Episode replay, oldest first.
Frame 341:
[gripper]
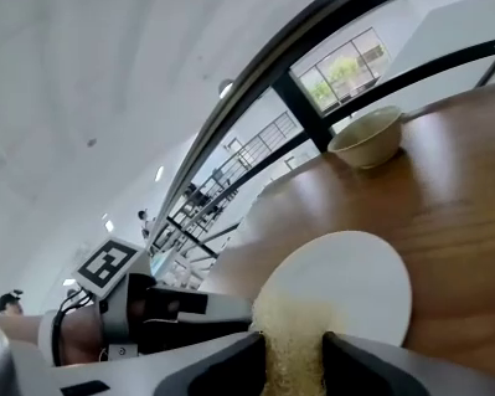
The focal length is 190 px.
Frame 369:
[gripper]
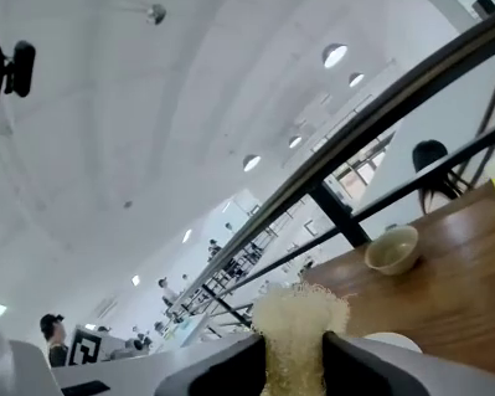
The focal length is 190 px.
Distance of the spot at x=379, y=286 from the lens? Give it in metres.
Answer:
0.28 m.
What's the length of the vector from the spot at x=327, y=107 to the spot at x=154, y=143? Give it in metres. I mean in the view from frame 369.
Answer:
4.84 m.
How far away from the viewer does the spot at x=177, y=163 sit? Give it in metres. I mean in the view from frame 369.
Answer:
4.61 m.
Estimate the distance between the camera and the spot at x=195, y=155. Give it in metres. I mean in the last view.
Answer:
4.87 m.
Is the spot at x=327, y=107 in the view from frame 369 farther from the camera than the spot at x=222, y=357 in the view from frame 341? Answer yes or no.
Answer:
Yes.
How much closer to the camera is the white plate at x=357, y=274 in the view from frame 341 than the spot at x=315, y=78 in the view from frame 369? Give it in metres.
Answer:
4.76 m.
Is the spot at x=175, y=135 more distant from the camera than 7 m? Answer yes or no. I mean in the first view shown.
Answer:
No.
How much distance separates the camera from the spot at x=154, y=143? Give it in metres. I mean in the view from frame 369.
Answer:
3.79 m.
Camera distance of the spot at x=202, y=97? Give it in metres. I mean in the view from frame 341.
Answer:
4.65 m.
